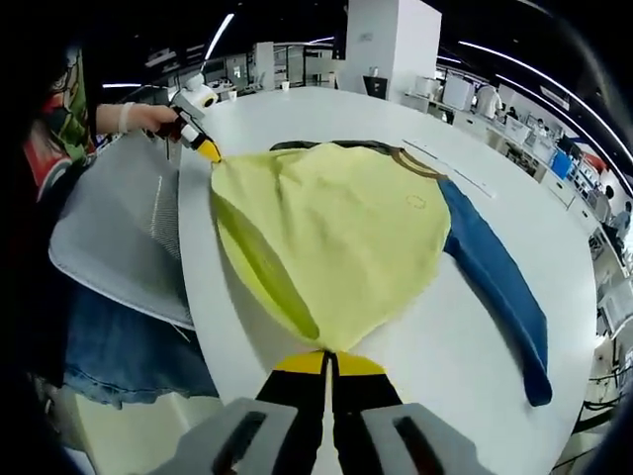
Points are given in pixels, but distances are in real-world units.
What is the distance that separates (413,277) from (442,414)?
144 mm

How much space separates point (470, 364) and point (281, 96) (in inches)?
58.87

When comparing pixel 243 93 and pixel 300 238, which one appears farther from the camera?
pixel 243 93

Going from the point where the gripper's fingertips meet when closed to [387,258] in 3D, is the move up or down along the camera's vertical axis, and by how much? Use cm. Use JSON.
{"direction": "up", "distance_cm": 5.0}

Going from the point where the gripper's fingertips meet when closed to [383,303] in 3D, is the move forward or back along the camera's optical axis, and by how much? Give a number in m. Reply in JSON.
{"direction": "forward", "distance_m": 0.057}

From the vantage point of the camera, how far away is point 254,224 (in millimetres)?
227

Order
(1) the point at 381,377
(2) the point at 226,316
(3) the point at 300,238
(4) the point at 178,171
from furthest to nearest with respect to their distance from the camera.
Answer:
(4) the point at 178,171, (3) the point at 300,238, (2) the point at 226,316, (1) the point at 381,377

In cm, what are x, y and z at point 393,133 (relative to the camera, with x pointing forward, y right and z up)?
(54.3, 20.1, 37.2)

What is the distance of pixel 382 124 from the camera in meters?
0.606

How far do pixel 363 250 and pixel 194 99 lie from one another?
0.394m

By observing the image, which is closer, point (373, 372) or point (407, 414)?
point (407, 414)

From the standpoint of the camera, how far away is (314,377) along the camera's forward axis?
0.258 feet

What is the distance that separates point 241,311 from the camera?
0.615 ft

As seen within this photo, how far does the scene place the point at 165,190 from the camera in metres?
0.357

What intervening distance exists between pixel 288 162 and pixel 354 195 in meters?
0.121

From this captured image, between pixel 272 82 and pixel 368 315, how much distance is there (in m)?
6.156

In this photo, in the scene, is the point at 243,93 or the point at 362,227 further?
the point at 243,93

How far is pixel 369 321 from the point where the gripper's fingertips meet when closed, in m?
0.051

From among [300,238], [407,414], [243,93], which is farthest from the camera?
[243,93]

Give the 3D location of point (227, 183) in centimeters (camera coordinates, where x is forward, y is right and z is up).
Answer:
(28.9, -15.6, 11.1)

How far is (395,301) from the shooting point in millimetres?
190

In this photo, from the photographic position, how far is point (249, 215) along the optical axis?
0.238 m

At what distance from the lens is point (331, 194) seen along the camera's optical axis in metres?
0.283

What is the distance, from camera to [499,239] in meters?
0.266

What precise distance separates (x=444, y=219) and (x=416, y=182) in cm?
9.9

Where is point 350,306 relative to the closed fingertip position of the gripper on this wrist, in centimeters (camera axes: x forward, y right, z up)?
(4.9, 0.9, 1.0)

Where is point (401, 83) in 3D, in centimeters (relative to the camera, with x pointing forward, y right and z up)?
(194.6, 96.7, 224.5)
